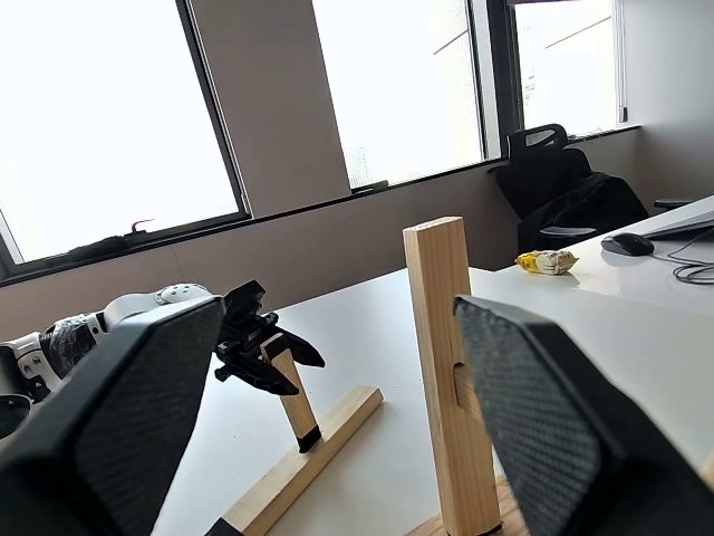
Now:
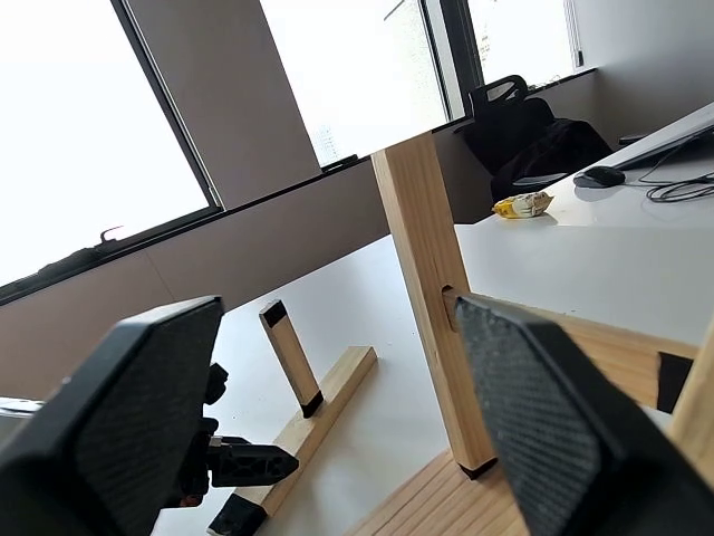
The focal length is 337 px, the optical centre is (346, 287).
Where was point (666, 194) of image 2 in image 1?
[693, 275]
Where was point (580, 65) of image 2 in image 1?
[624, 121]
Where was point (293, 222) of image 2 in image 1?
[317, 238]
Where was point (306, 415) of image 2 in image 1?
[302, 450]
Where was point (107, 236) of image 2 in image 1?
[138, 227]
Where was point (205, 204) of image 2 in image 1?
[235, 210]
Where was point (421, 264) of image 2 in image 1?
[436, 338]
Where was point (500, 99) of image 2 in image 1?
[538, 145]
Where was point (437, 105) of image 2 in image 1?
[475, 142]
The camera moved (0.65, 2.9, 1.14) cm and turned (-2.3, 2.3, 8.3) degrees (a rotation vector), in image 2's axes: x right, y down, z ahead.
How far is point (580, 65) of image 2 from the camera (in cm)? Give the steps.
Match in image 1: (624, 121)
Lens distortion: small
With the camera's turn undone = (624, 121) rotated by (2.3, -2.3, -8.3) degrees = (581, 72)
Disparity in y = 72 - 65 = 7 px, too small to triangulate
Estimated depth: about 196.0 cm
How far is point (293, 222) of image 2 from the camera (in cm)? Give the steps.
Match in image 1: (317, 238)
Lens distortion: small
With the camera's turn undone = (317, 238) rotated by (2.3, -2.3, -8.3) degrees = (295, 230)
Disparity in y = 230 - 222 = 8 px, too small to triangulate
Estimated depth: about 143.2 cm
